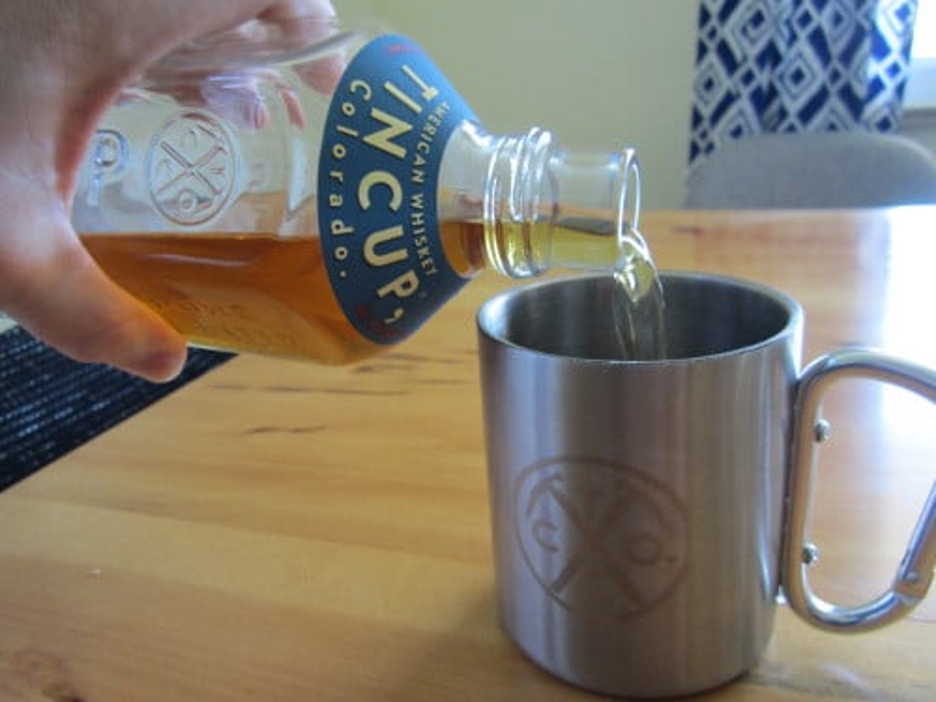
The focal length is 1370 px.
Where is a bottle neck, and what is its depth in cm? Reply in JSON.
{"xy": [540, 203], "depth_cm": 36.5}
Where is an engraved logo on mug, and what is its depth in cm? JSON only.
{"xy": [599, 536], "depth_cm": 32.4}
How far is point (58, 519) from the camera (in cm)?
43.5
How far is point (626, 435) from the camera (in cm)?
31.6
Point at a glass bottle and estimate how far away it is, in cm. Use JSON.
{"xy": [326, 193], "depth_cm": 34.7}
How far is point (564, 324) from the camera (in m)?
0.387
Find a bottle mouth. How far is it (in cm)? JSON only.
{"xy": [628, 195], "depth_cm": 36.4}
